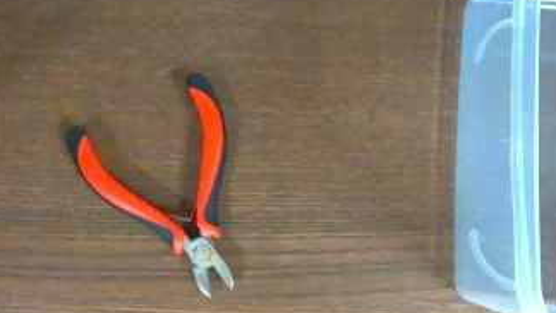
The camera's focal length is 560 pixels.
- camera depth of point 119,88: 11.5 inches
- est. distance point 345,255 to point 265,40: 4.8 inches
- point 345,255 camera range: 11.0 inches
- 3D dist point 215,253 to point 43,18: 6.2 inches
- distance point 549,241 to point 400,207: 3.1 inches
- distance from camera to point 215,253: 10.7 inches
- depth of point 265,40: 11.9 inches
